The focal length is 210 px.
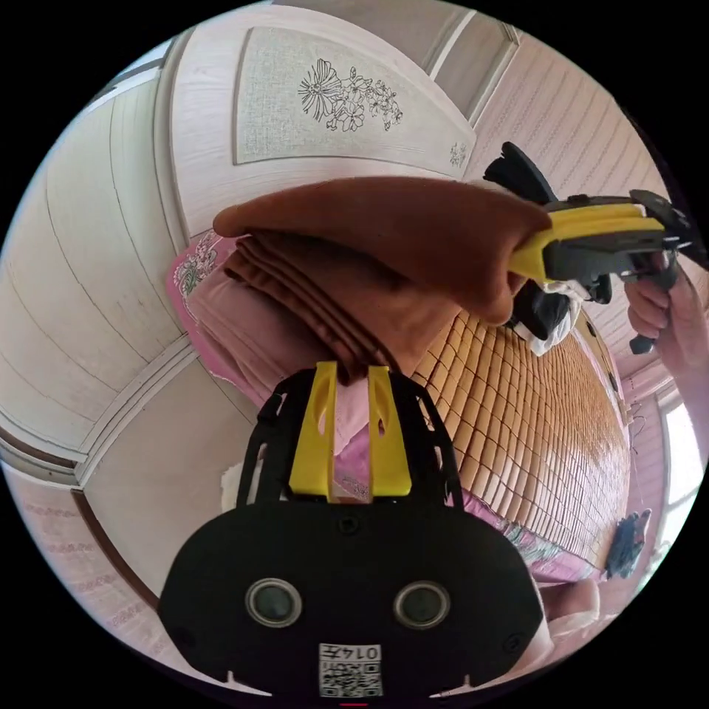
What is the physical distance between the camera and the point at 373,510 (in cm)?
4.9
